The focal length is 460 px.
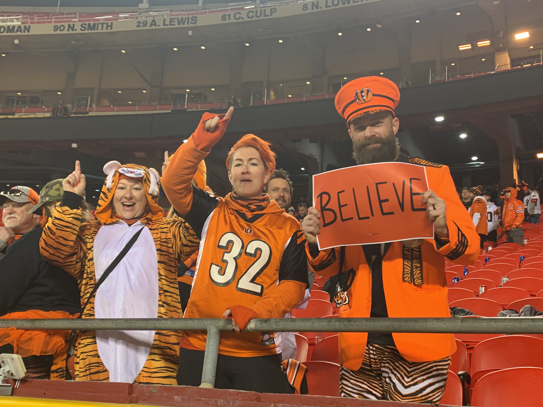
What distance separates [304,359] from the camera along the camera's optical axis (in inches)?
111

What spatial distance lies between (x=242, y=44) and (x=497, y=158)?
1090cm

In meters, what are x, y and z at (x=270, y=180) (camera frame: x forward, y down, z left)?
(2.80, -0.14, 0.01)

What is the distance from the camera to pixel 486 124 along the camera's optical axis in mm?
12204

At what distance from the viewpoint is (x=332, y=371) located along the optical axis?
7.90 ft

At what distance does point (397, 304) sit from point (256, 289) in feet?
2.13

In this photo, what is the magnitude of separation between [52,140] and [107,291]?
14.1m

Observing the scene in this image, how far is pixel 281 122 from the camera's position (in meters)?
13.4

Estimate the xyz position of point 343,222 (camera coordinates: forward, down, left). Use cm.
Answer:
(162, 7, -26)

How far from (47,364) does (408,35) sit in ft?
55.0

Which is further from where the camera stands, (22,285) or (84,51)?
(84,51)

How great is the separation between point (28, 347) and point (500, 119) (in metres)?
13.2

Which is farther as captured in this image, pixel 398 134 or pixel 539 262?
pixel 398 134

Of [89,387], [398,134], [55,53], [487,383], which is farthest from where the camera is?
[55,53]

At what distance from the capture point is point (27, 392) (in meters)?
1.71

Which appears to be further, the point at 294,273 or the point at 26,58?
the point at 26,58

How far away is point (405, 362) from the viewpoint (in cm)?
153

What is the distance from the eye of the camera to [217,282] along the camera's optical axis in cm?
202

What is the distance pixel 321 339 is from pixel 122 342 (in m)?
1.46

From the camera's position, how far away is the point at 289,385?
6.37ft

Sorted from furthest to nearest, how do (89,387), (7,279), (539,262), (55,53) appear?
(55,53), (539,262), (7,279), (89,387)

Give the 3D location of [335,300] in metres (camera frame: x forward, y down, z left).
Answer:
(1.79, 0.38, -0.25)

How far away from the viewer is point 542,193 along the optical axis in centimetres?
1494
